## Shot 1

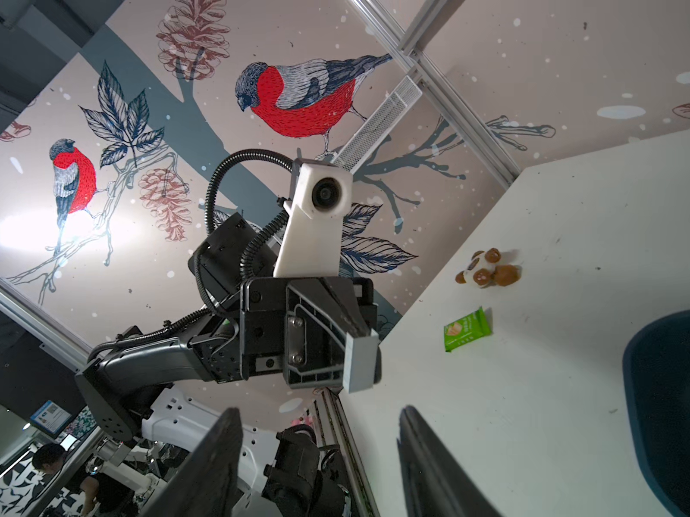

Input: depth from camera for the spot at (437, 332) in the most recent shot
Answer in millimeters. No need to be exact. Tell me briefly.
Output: 594 mm.
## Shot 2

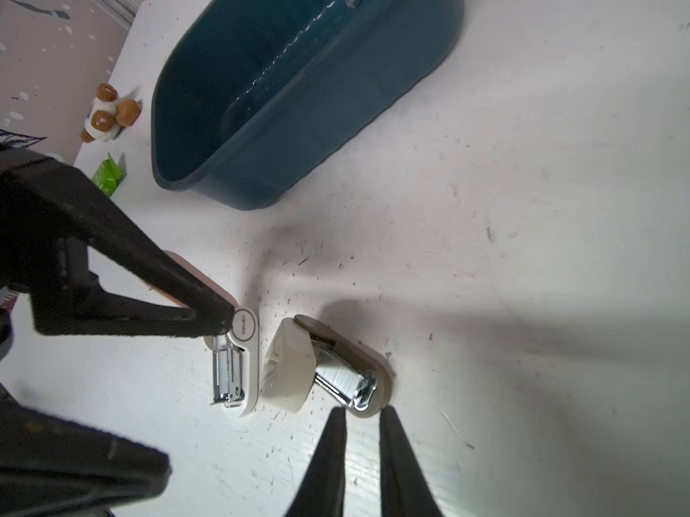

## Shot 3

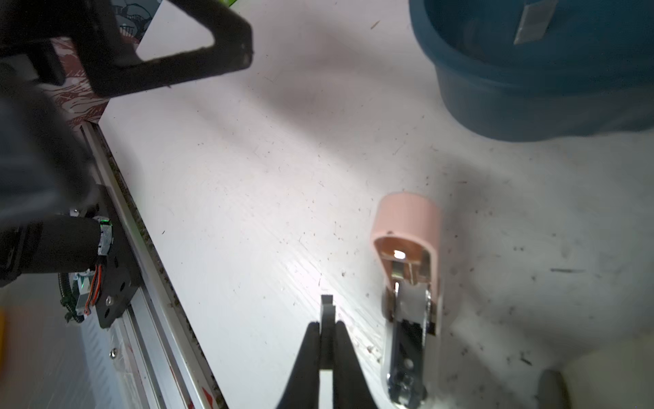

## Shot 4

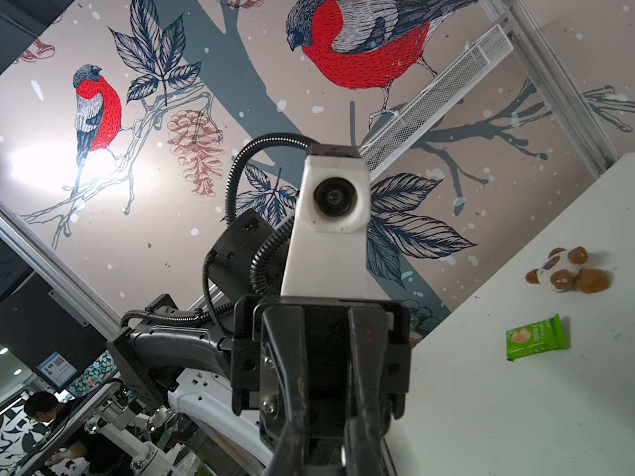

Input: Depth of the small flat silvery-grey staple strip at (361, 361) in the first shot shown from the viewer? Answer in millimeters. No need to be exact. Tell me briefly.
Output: Looks like 127 mm.
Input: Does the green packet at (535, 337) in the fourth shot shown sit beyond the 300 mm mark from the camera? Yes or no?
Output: Yes.
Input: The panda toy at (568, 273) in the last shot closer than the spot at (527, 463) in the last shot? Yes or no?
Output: No.
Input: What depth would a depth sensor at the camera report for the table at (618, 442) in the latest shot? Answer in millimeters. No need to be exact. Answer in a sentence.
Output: It's about 323 mm away.
